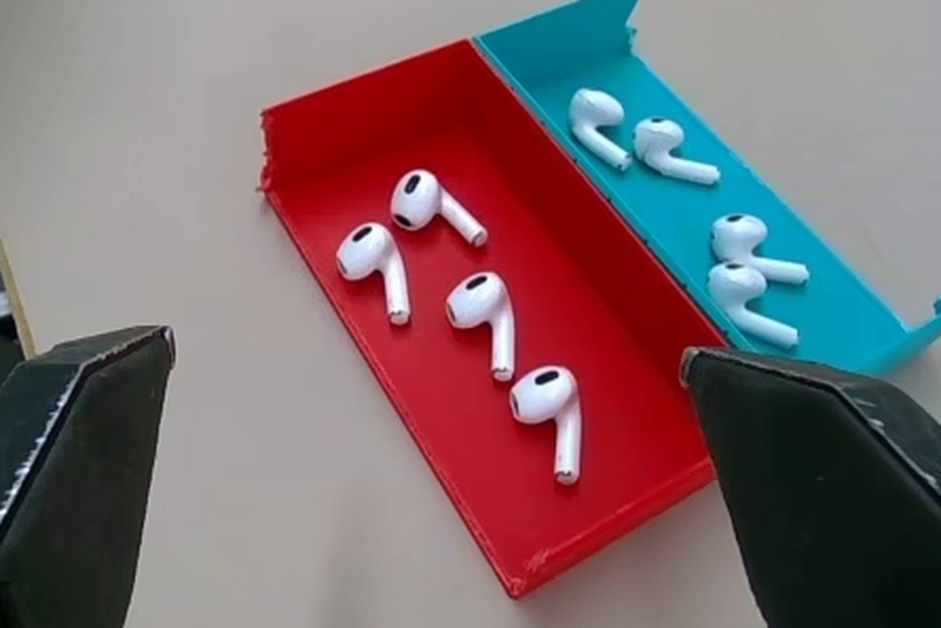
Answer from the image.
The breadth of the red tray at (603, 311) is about 8.1 centimetres.
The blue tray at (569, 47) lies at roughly 29.1 centimetres from the camera.
